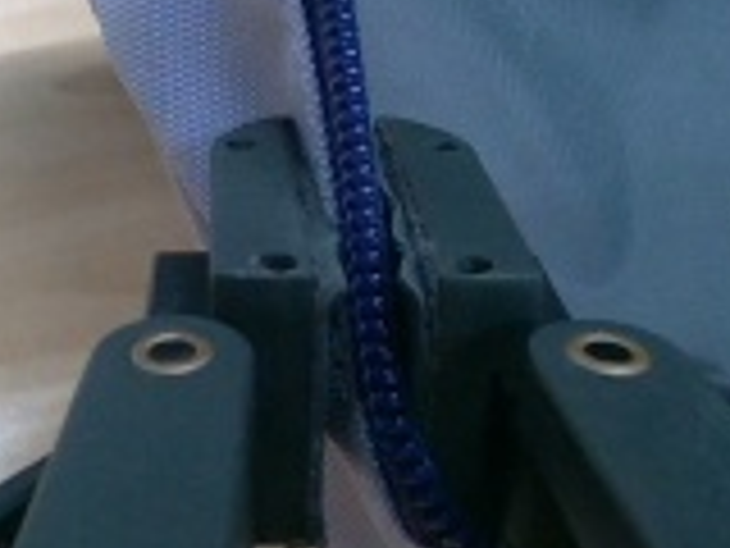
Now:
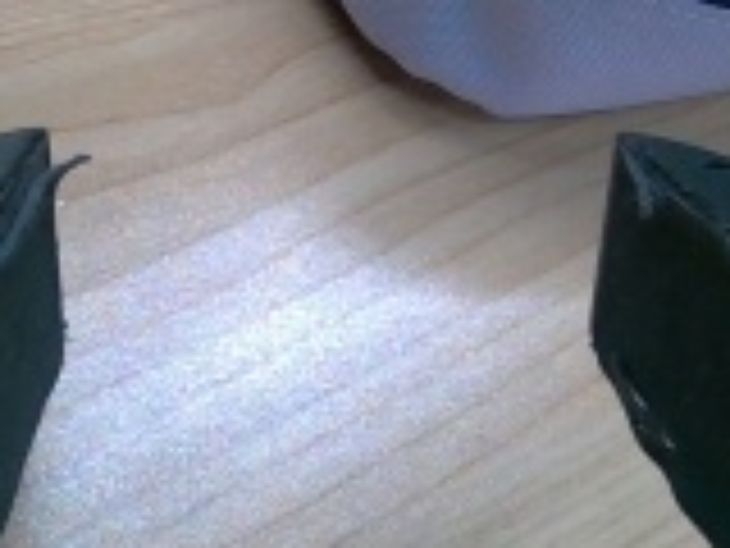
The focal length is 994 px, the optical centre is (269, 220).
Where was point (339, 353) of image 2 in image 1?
out of view
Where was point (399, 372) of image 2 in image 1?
out of view
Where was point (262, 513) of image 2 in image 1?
out of view
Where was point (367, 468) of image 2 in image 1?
out of view
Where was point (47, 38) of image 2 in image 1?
out of view
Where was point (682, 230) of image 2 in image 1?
on the gripper
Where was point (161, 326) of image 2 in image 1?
out of view
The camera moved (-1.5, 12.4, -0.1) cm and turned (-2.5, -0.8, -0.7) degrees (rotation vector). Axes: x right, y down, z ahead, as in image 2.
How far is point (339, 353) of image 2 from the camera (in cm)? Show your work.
Match in image 1: out of view, so can't triangulate
Depth ≈ 13.8 cm
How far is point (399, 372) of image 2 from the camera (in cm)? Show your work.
Match in image 1: out of view, so can't triangulate
Depth ≈ 13.9 cm
